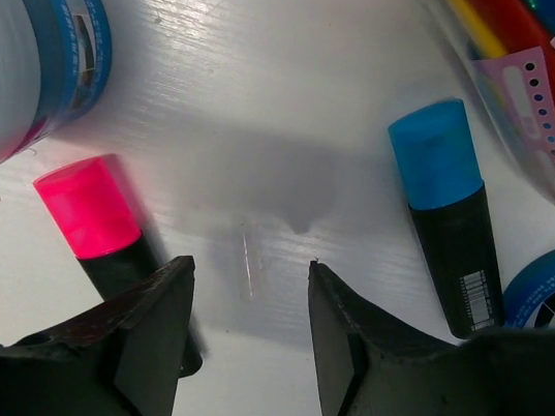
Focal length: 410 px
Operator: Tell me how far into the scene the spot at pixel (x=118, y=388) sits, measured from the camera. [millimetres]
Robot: 74 millimetres
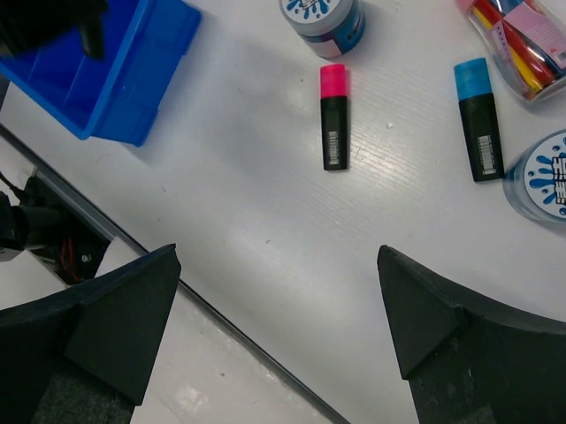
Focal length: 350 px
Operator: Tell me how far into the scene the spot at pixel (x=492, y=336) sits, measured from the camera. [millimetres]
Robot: 64 millimetres
